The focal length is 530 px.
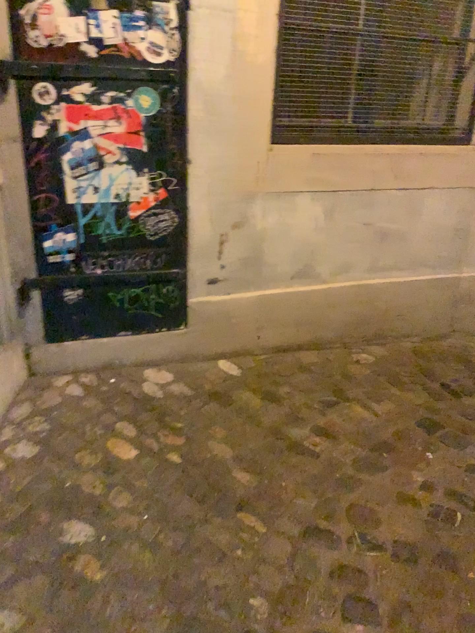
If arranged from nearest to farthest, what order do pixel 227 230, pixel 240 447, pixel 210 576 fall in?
pixel 210 576 → pixel 240 447 → pixel 227 230

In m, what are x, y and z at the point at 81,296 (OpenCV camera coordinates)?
(-0.61, -0.05, 2.07)

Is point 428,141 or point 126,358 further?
point 428,141

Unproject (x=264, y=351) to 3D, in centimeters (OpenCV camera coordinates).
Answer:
(13, 19, 245)

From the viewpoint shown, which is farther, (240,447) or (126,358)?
(126,358)

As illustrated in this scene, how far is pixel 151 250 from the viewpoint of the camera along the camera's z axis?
6.89ft

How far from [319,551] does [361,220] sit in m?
1.46

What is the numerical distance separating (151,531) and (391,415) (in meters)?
1.07

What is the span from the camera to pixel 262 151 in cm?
212

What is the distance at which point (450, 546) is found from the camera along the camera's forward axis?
150 cm

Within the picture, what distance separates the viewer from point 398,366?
2473mm

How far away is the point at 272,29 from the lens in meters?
2.00

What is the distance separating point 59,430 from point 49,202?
0.81 metres

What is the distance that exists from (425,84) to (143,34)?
1375mm

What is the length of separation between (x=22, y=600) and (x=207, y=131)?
5.30ft

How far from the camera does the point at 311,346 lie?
2.54 meters

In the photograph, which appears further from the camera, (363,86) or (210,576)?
(363,86)

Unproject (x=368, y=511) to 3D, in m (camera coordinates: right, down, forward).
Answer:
(0.40, 0.62, 1.62)

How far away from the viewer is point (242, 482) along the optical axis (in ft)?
5.64

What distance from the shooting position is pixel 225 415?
6.64 feet

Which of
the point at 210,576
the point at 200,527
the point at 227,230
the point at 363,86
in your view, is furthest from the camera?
the point at 363,86

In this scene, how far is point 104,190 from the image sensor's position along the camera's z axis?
76.8 inches

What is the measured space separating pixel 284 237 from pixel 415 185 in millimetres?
679
